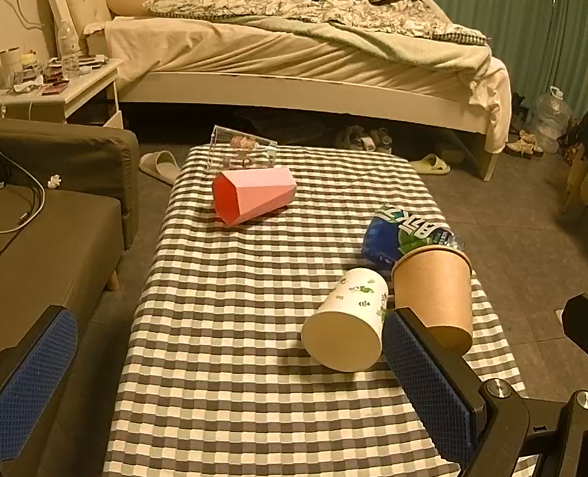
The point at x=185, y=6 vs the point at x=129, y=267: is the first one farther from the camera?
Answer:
Yep
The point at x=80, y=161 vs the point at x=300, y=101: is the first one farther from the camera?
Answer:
Nope
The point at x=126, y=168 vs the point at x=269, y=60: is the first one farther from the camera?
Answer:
Nope
